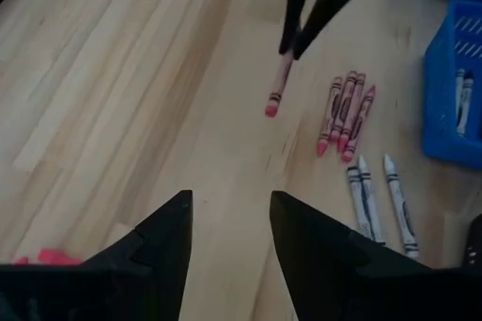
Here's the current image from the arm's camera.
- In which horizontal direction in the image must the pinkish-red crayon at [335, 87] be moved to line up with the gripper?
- left
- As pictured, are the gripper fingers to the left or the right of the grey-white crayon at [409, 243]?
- left
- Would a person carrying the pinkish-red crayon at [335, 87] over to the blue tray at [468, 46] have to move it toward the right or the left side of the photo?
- right
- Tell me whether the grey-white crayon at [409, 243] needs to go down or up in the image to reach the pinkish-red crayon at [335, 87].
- up
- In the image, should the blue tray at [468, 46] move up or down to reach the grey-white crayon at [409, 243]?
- down
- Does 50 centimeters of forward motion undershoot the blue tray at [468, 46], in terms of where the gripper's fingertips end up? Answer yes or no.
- no
